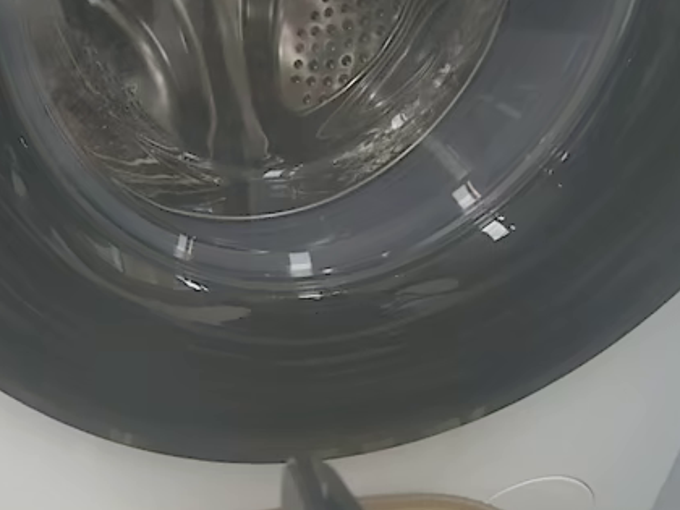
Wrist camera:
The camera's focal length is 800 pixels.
the spot at x=598, y=408 distance from viewpoint ... 54 cm
the spot at x=225, y=350 range from camera ... 41 cm
range the spot at x=141, y=55 to the spot at x=598, y=408 ... 35 cm
the spot at x=656, y=279 range from camera ... 44 cm
the spot at x=177, y=462 range from camera ... 48 cm
